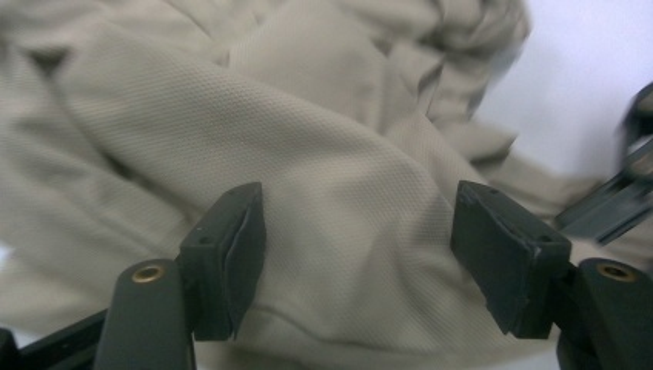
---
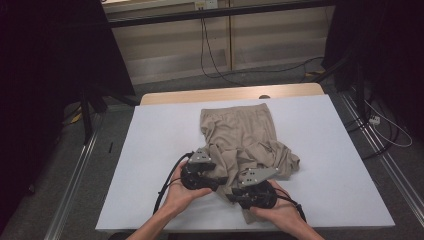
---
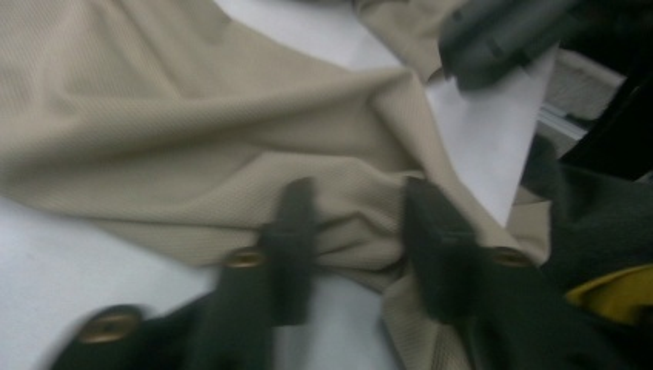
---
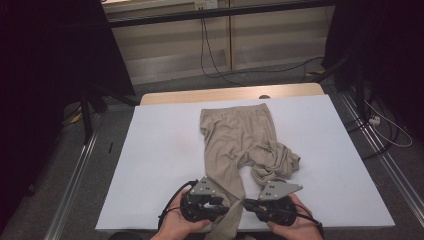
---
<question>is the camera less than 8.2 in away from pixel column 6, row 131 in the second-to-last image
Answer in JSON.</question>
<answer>{"result": true}</answer>
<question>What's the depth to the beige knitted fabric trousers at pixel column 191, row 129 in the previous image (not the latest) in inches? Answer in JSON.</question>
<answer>{"result_in": 3.8}</answer>
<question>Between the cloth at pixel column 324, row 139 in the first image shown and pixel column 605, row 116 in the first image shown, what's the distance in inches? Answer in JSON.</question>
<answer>{"result_in": 8.1}</answer>
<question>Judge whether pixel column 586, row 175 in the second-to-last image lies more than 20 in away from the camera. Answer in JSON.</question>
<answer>{"result": false}</answer>
